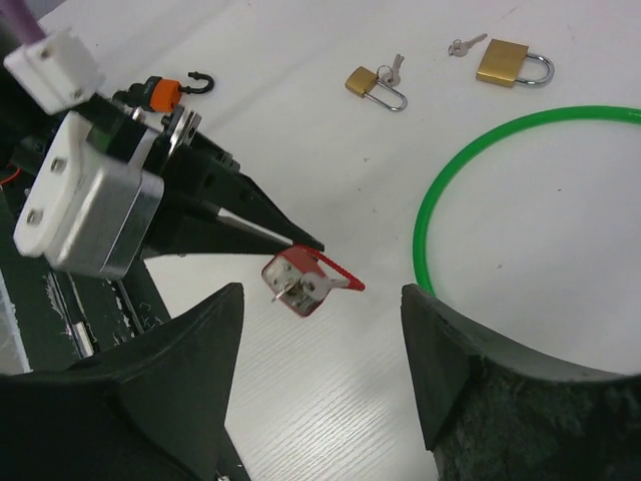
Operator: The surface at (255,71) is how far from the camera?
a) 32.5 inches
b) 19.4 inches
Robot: b)
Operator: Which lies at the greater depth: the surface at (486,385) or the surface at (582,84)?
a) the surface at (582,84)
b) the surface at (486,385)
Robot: a)
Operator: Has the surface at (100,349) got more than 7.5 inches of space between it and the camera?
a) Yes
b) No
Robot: a)
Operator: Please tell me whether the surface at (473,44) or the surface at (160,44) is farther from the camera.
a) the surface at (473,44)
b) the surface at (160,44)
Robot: b)
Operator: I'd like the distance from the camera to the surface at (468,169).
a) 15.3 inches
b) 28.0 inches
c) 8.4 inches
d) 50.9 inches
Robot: a)
